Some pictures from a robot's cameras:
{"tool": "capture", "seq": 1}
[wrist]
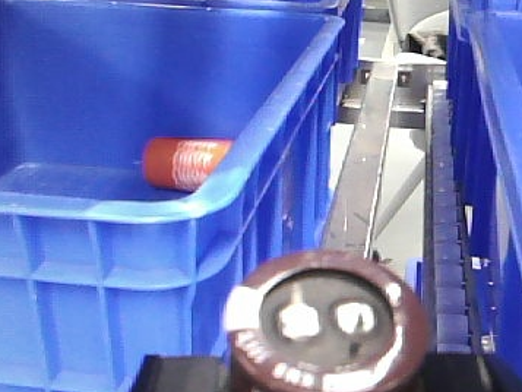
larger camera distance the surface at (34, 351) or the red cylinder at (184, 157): red cylinder at (184, 157)
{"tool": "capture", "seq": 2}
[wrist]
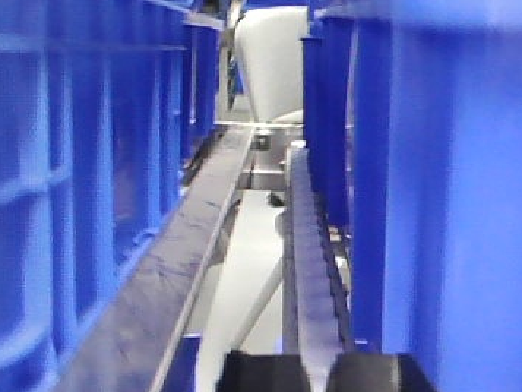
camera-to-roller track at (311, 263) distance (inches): 19.7
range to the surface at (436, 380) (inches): 7.6
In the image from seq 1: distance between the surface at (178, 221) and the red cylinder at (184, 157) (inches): 16.7
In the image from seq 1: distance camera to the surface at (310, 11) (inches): 23.9
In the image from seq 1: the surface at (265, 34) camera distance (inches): 24.2
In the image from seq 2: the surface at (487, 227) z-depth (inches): 7.0
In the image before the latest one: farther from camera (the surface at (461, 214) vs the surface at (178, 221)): surface at (461, 214)
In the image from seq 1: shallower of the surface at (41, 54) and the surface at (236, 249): surface at (236, 249)
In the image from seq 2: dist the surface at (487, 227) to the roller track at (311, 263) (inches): 12.8
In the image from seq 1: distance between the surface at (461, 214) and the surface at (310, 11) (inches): 8.8
